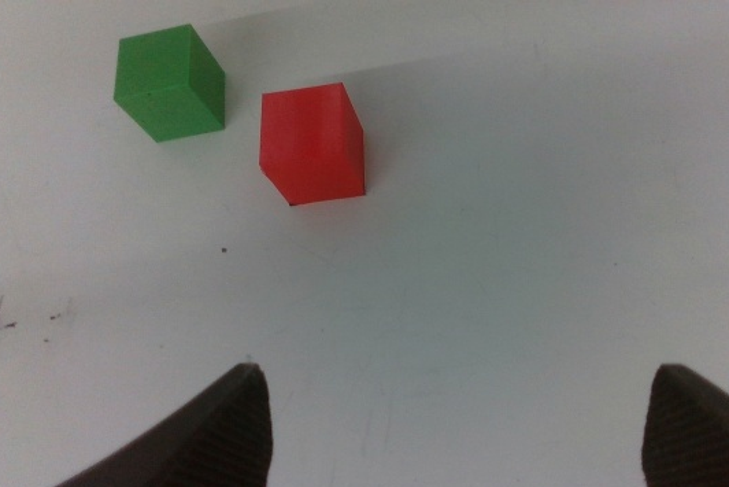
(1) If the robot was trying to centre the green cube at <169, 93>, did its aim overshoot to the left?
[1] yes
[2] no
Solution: 2
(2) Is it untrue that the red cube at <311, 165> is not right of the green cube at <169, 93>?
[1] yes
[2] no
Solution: 1
